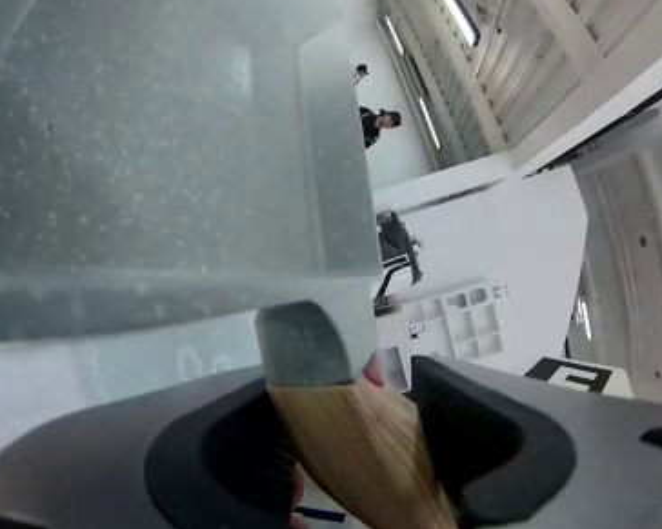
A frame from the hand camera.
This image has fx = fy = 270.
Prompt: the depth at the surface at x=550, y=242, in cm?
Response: The depth is 308.1 cm.

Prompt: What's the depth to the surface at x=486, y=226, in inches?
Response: 128.6 in or so.

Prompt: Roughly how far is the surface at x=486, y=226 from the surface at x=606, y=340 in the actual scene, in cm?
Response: approx 610.1 cm

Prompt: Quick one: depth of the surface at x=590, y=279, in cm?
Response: 545.9 cm from the camera.

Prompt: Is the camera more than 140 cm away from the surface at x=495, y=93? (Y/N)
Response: Y

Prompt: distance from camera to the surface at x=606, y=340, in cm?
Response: It's about 517.9 cm away.

